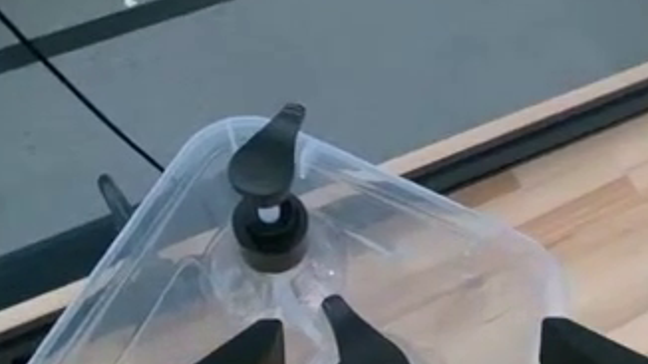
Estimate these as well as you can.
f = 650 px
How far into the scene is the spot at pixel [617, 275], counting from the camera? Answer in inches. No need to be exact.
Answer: I'd estimate 17 inches.
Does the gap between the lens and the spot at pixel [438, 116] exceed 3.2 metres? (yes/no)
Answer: No
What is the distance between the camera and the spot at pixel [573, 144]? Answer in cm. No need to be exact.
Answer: I'd estimate 48 centimetres.
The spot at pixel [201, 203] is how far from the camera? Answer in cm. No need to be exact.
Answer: I'd say 32 centimetres.
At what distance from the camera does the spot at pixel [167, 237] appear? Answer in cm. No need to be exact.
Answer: It's 31 centimetres away.
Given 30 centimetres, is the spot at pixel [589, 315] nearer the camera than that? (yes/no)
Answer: No
